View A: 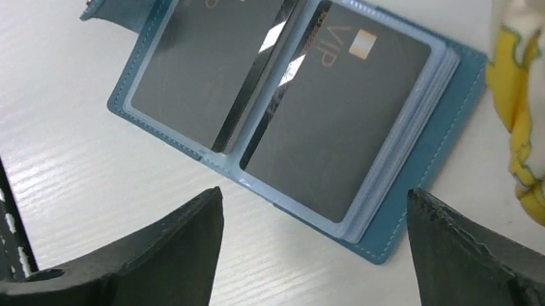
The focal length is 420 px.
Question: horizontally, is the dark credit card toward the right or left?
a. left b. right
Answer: b

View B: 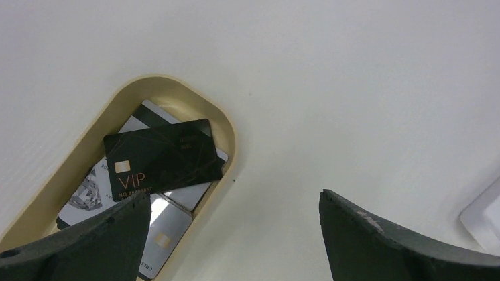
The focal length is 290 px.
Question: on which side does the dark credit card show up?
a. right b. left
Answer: b

